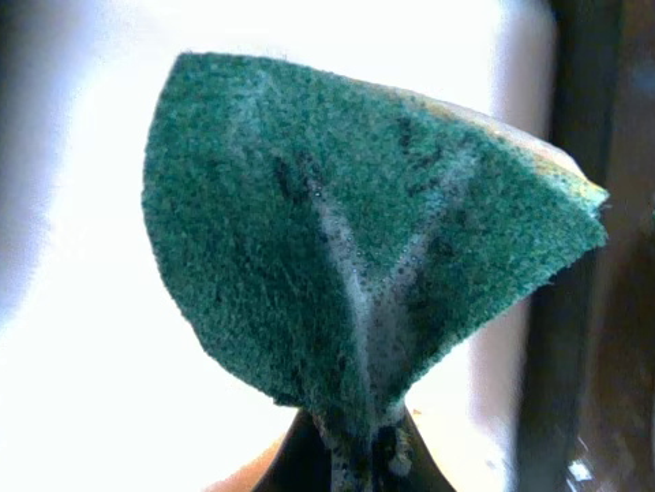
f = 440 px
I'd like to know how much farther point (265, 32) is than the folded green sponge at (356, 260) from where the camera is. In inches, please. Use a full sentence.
The depth gap between the folded green sponge at (356, 260) and the farther point (265, 32) is 2.9 inches.
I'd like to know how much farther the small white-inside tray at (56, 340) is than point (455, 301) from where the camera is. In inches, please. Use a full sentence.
The depth gap between point (455, 301) and the farther small white-inside tray at (56, 340) is 2.7 inches.
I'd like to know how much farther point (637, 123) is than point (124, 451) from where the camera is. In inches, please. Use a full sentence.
The depth gap between point (124, 451) and the farther point (637, 123) is 0.9 inches.
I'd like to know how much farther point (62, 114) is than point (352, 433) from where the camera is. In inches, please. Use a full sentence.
The depth gap between point (352, 433) and the farther point (62, 114) is 2.9 inches.
